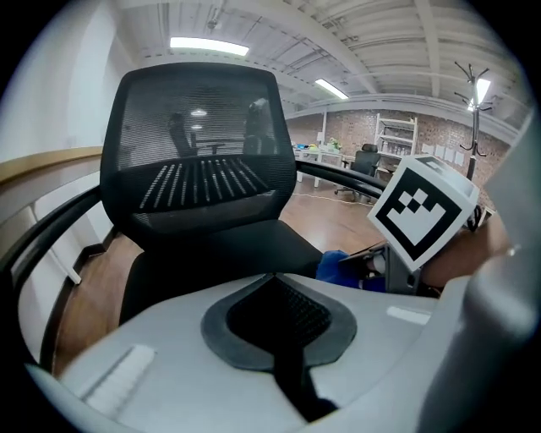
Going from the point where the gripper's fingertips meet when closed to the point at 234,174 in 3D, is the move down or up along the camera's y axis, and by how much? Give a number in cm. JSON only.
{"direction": "up", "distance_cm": 14.9}

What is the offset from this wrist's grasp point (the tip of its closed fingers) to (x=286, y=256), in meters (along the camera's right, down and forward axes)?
(0.031, 0.057, 0.199)

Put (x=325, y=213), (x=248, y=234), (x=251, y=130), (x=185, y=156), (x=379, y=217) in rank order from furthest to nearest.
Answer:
(x=325, y=213)
(x=248, y=234)
(x=251, y=130)
(x=185, y=156)
(x=379, y=217)

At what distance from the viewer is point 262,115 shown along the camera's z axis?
306mm

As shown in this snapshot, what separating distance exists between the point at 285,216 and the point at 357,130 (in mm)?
4250

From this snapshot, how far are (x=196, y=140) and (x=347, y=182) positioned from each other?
349 millimetres

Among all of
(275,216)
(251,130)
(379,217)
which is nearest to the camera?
(379,217)

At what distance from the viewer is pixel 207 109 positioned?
249mm

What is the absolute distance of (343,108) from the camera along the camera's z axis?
334.6cm

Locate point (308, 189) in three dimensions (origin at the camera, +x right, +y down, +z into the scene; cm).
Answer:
(75.5, -47.6, 249.2)

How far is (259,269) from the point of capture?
0.893ft

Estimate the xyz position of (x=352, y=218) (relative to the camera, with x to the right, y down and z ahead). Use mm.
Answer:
(1054, 78, 1471)

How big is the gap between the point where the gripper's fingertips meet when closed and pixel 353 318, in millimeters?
75

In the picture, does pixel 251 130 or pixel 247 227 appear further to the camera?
pixel 247 227

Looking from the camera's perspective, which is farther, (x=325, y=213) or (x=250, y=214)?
(x=325, y=213)

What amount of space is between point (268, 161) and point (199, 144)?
177 mm

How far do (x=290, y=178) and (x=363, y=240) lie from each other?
118.4cm

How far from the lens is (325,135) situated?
4.272 meters

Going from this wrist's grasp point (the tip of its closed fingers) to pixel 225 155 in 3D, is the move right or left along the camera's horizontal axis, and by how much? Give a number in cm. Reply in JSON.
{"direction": "left", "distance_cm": 12.0}

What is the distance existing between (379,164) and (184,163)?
4525 millimetres

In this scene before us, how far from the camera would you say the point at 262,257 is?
0.997 ft

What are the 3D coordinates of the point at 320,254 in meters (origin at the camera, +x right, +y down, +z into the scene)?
(0.133, 0.113, 0.317)

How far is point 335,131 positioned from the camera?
154.74 inches

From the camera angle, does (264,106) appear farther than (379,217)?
Yes

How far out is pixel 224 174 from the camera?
0.300m

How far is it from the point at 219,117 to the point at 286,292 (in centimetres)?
37.7

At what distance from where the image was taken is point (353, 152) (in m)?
3.625
